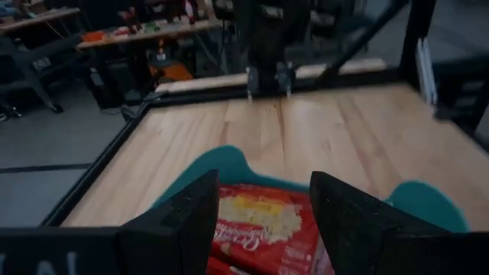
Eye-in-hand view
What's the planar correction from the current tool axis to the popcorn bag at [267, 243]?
right by 1.0 centimetres, down by 11.2 centimetres
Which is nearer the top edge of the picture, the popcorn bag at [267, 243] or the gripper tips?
the gripper tips
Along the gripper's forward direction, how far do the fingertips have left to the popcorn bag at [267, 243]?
8.5 centimetres
